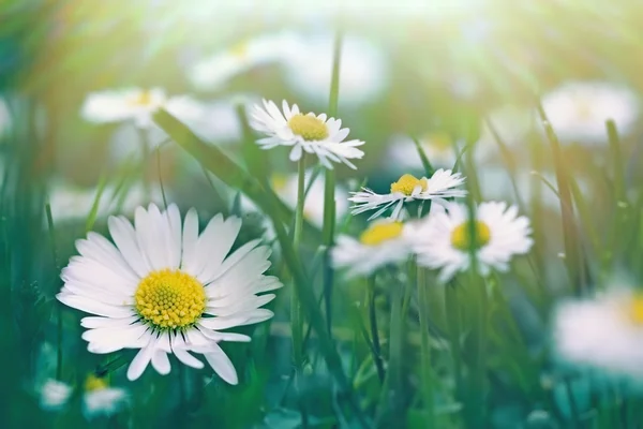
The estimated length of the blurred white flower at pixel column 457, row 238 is 0.021 meters.
